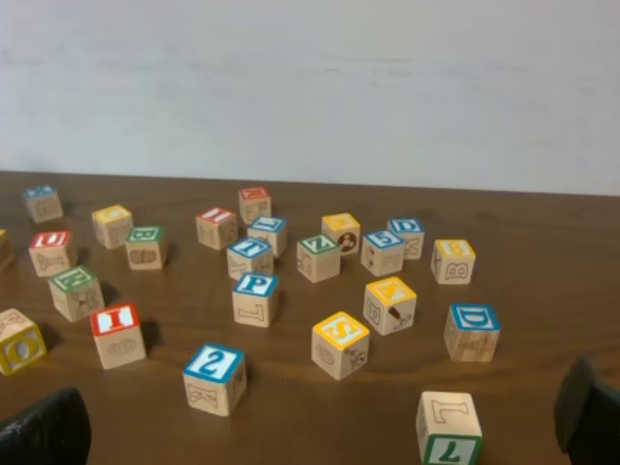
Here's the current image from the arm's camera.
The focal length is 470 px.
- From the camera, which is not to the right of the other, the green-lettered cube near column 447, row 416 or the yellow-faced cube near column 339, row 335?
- the yellow-faced cube
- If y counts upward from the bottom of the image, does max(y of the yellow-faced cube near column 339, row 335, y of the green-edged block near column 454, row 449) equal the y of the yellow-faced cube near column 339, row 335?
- yes
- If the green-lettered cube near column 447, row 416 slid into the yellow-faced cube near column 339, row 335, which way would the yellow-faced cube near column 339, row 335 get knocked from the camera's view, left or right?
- left
